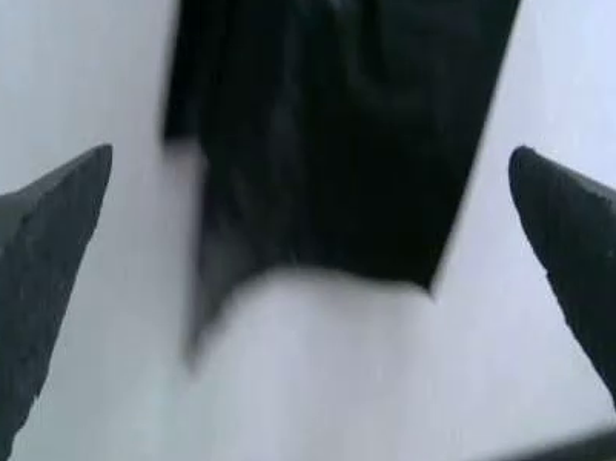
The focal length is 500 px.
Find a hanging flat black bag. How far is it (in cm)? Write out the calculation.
Location: (367, 53)
Edges: (177, 29), (494, 91)
Span in pixels = sqrt((494 - 177)**2 + (91 - 29)**2) = 323 px
True span ~ 27.0 cm
Depth = focal length * true span / span in pixels = 500 * 27.0 / 323 = 41.8 cm
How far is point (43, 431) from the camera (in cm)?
42.1
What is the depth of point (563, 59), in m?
0.52
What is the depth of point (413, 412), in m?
0.57
